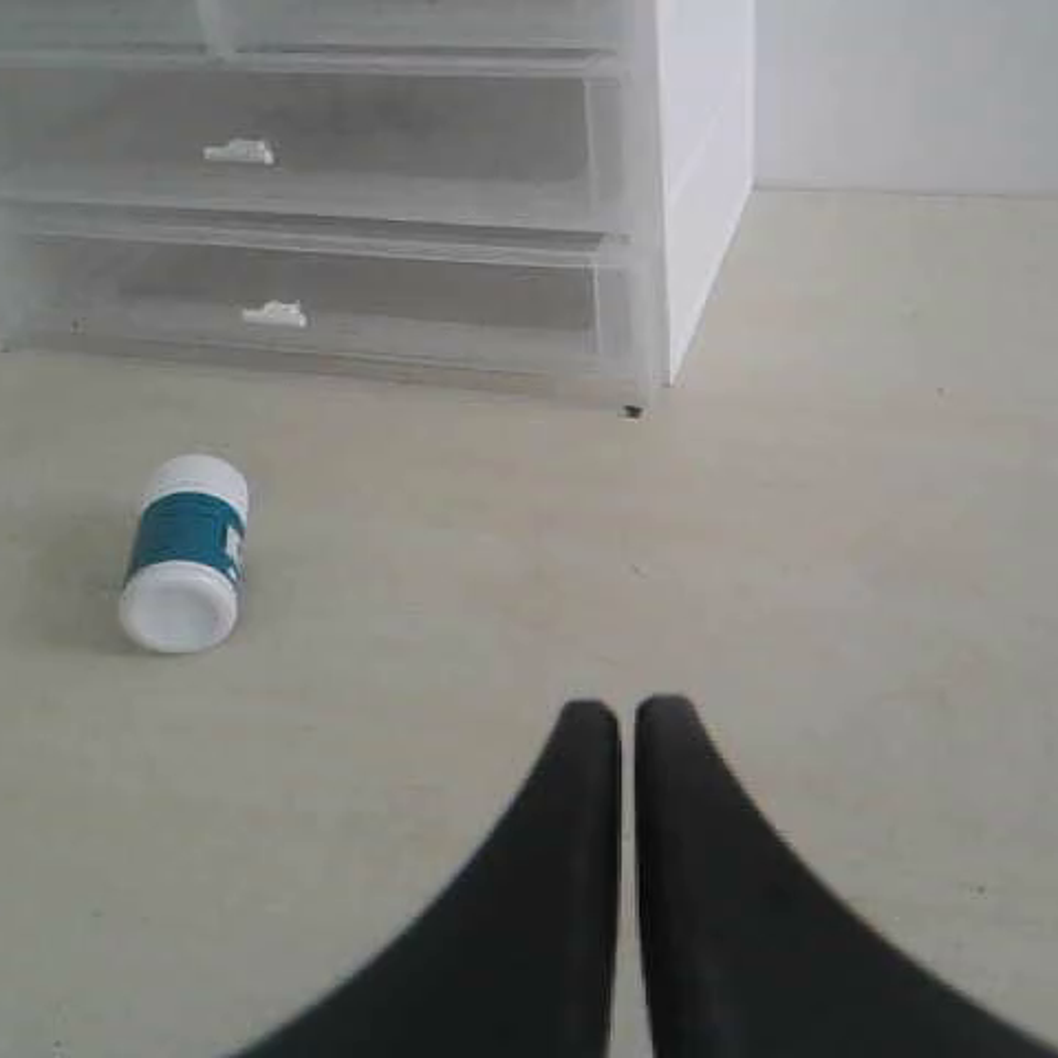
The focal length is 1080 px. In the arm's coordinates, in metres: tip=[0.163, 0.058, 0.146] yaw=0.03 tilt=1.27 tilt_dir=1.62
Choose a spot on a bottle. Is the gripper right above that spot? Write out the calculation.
Bottle: pixel (186, 554)
Going straight down, the gripper lands: below the image
Error right in the image ≈ -0.151 m
Error up in the image ≈ 0.197 m
Image right, in the arm's axes = (cos(yaw), sin(yaw)) = (cos(0.03), sin(0.03)) = (1.000, 0.030)
Image up, in the arm's axes = (-sin(yaw), cos(yaw)) = (-0.030, 1.000)
Move = error right × image right + error up × image up = -0.151 × (1.000, 0.030) + 0.197 × (-0.030, 1.000) = (-0.157, 0.192) m
Target = tip + move = (0.163, 0.058) + (-0.157, 0.192) = (0.006, 0.250) m
Length of the move = √((-0.157)² + 0.192²) = 0.248 m
Lined up (within 0.02 m)? 0.248 ≥ 0.02, so no
